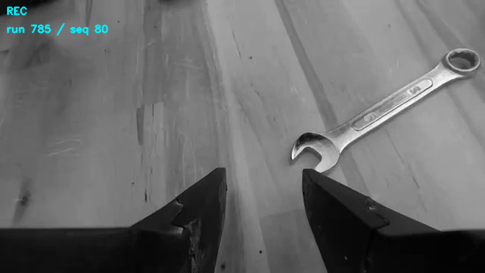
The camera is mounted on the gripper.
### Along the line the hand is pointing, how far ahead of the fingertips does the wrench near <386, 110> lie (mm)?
24 mm.

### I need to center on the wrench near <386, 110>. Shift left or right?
Right.

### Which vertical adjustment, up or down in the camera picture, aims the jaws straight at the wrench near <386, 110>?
Up.

